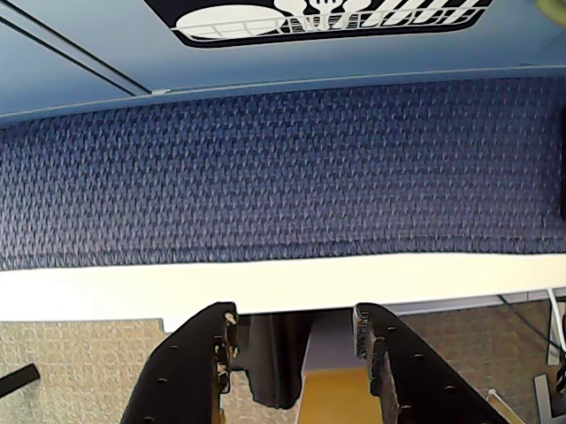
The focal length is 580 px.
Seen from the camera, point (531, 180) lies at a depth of 21.1 centimeters.
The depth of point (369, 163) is 21.2 centimeters.
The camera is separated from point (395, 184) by 21.2 centimeters.
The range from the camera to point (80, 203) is 21.7 centimeters.
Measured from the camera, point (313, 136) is 21.2 centimeters away.
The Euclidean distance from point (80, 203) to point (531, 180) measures 17.0 centimeters.
